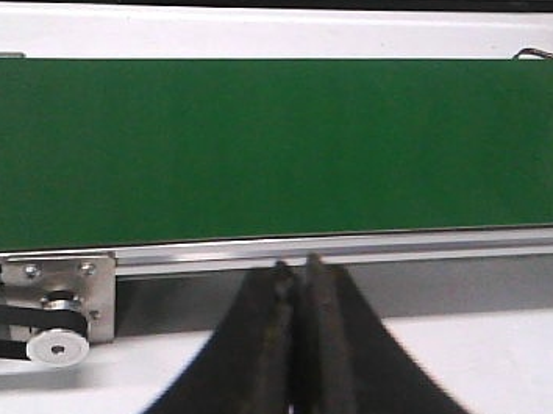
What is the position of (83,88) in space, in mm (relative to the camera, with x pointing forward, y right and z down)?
(439, -111, -68)

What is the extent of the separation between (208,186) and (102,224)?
0.06 meters

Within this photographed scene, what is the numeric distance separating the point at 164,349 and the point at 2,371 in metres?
0.08

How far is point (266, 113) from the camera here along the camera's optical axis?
44.2 centimetres

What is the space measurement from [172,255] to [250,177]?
6.2 cm

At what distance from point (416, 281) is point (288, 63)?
156mm

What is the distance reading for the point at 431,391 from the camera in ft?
0.27

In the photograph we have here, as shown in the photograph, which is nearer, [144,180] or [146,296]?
[144,180]

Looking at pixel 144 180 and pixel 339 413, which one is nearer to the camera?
pixel 339 413

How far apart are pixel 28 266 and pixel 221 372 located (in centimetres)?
28.8

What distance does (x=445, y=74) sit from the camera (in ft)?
1.60

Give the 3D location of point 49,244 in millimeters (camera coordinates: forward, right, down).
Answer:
(358, -104, 17)

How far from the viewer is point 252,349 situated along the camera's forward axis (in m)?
0.09

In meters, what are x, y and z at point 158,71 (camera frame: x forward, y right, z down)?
(0.458, -0.071, -0.082)

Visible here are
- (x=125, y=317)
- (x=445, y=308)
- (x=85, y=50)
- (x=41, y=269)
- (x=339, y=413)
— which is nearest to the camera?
(x=339, y=413)

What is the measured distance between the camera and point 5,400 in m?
0.38

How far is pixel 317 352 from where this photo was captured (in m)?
0.10

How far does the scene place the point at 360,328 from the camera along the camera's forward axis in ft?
0.32

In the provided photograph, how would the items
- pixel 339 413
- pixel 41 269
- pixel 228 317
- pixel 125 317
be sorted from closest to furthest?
1. pixel 339 413
2. pixel 228 317
3. pixel 41 269
4. pixel 125 317

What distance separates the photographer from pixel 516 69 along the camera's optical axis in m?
0.50

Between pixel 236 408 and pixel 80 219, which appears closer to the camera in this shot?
pixel 236 408

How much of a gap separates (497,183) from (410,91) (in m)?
0.09

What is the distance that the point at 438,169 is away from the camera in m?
0.42
